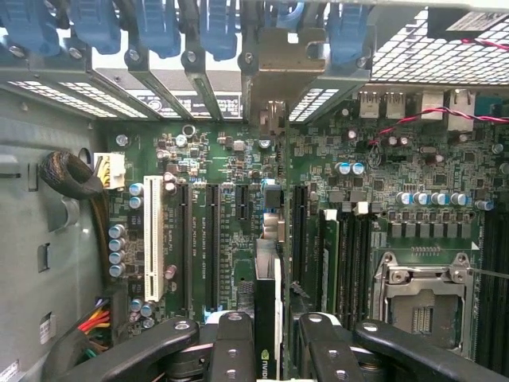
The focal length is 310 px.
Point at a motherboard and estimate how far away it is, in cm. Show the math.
Position in the image: (371, 215)
Opposite edges: (110, 208), (483, 233)
Size in the image = √((483 − 110)² + (233 − 208)²) = 374 px
Actual size ≈ 27.4 cm
Depth = focal length × actual size / size in the image = 310 × 27.4 / 374 = 22.7 cm
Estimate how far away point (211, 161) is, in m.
0.222
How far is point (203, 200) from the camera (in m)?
0.223
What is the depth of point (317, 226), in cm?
22.6
